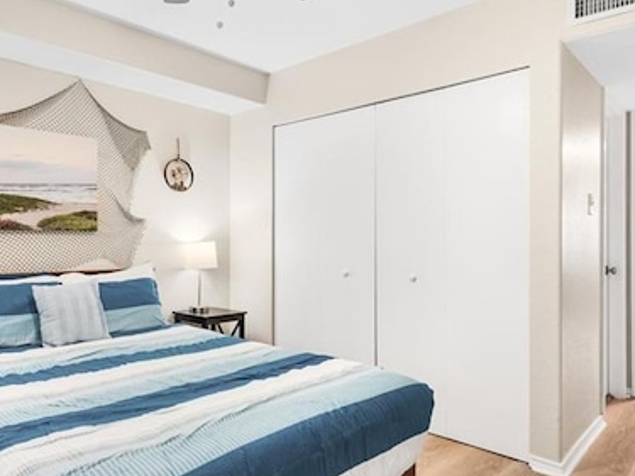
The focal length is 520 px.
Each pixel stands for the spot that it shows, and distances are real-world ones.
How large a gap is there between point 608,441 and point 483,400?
2.80 feet

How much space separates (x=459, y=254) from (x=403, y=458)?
138 cm

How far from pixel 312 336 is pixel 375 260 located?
2.85 feet

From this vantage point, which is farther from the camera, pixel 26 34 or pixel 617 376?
pixel 617 376

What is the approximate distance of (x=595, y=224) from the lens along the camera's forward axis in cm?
344

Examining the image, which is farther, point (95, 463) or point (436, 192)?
point (436, 192)

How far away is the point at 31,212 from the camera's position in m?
3.21

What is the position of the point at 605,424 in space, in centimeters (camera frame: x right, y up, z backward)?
(185, -121, -367)

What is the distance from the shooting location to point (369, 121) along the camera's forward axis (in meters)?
3.68

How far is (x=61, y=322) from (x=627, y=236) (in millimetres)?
4054

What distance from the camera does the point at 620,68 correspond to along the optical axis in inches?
130

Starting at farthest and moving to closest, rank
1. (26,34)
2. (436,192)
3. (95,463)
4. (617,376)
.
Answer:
(617,376) → (436,192) → (26,34) → (95,463)

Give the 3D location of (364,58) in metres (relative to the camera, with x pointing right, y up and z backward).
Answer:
(0.31, 1.25, -3.66)

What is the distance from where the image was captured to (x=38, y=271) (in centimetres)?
325

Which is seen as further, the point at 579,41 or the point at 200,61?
the point at 200,61

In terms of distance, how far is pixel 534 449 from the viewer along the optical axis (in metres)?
2.97

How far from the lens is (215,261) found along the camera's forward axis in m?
4.15

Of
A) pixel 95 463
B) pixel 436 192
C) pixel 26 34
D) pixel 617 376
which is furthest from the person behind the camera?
pixel 617 376

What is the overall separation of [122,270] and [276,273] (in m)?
1.26

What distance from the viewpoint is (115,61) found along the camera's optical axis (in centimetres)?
319

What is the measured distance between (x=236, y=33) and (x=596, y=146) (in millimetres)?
2438

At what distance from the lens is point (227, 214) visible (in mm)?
4635

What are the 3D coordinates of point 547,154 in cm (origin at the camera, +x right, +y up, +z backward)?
(119, 44, -289)
